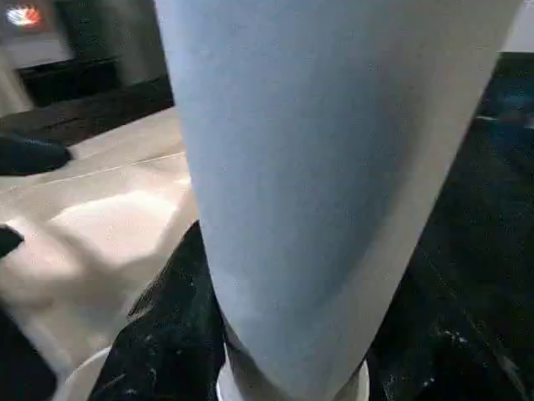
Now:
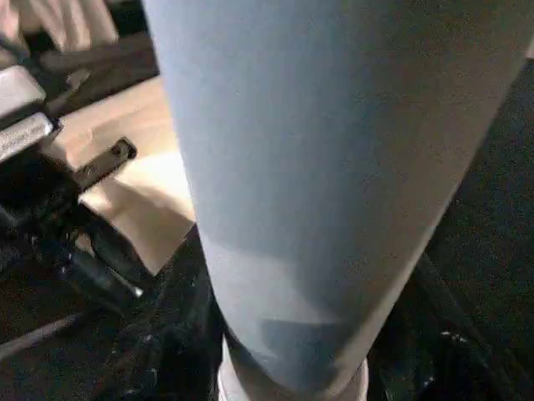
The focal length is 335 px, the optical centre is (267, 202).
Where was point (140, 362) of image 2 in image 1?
on the gripper
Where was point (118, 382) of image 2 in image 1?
on the gripper
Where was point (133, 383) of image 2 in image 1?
on the gripper
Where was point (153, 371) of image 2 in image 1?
on the gripper
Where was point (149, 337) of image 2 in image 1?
on the gripper
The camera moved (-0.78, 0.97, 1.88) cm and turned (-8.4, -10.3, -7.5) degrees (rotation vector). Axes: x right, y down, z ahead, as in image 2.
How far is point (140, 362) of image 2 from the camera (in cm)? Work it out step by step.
In image 1: it moves with the camera, so can't triangulate
Depth ≈ 5.9 cm
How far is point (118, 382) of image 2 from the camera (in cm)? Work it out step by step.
In image 1: it moves with the camera, so can't triangulate
Depth ≈ 5.7 cm
